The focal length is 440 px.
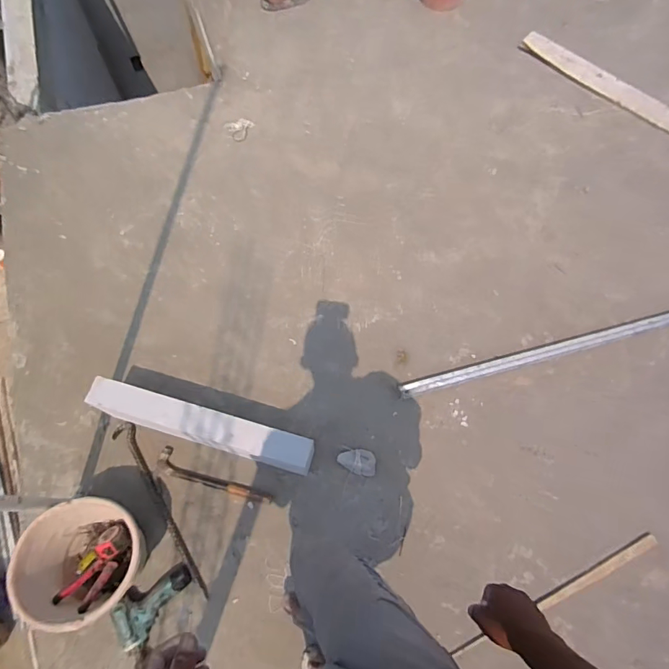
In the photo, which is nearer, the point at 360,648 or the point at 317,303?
the point at 360,648

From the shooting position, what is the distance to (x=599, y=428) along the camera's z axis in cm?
139.2

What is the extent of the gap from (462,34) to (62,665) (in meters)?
2.811

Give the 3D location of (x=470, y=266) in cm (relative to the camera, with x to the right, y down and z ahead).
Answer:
(49.5, -24.4, 162.3)

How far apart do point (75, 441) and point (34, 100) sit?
5.665ft

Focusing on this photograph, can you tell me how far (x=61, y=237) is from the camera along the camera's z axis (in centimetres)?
154.8

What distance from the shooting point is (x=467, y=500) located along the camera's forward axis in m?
1.293

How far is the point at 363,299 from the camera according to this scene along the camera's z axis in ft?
5.040

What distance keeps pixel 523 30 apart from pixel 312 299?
1784 mm

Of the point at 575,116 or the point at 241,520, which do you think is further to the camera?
the point at 575,116

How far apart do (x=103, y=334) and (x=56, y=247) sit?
0.381 meters

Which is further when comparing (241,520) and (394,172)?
(394,172)

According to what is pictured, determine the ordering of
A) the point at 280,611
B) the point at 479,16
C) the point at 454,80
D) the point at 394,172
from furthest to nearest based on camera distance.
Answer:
the point at 479,16
the point at 454,80
the point at 394,172
the point at 280,611

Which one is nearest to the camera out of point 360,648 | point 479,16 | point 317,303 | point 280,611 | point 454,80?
point 360,648

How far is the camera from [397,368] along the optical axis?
1428 millimetres

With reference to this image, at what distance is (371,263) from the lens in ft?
5.251

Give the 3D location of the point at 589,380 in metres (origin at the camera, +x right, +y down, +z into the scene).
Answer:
(0.829, 0.151, 1.458)

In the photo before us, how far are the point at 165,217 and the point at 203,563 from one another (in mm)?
1175

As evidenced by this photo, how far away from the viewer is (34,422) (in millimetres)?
1311

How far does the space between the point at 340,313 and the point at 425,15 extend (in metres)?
1.673

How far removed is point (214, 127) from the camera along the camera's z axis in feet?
5.986

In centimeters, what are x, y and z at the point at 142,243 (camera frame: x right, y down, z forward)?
(-68.7, -32.3, 158.2)

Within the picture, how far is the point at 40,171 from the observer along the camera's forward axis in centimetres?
167.8
